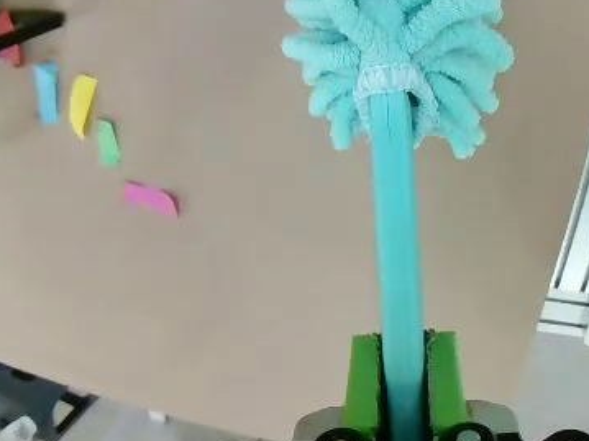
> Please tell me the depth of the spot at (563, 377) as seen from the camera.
Approximately 150.8 cm.
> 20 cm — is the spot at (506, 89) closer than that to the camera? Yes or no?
No
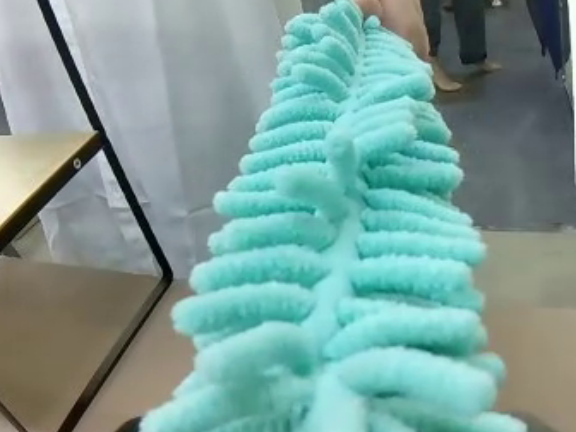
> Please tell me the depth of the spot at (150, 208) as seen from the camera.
Approximately 72.3 cm.
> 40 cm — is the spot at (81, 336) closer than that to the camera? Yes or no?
No
